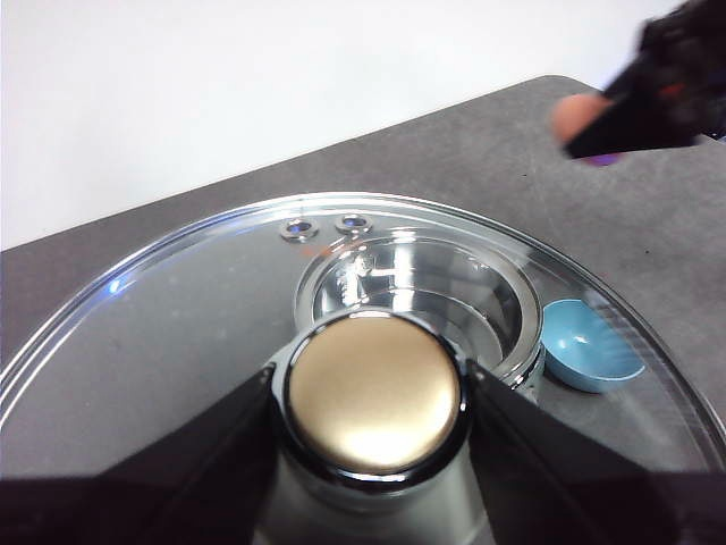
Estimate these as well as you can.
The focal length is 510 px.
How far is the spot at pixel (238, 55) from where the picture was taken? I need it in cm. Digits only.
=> 79.7
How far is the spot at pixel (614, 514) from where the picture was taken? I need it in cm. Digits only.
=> 6.1
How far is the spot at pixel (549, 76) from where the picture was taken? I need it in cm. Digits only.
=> 117.7
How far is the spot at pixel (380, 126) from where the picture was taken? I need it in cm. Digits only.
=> 103.0
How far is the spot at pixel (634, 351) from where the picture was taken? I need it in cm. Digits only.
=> 17.6
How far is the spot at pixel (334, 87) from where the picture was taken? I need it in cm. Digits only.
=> 92.1
